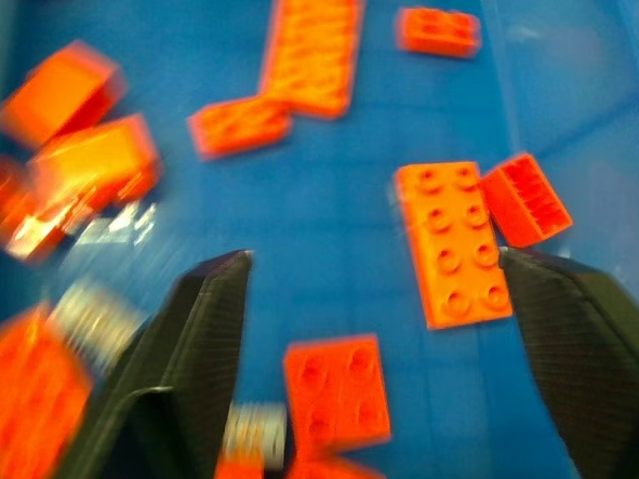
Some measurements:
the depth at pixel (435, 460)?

14.9 centimeters

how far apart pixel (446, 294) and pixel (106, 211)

12.8 centimeters

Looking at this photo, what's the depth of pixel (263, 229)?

16.2 centimeters

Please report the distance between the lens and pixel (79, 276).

14.4 centimeters

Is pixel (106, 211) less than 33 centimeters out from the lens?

yes

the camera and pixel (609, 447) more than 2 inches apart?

yes

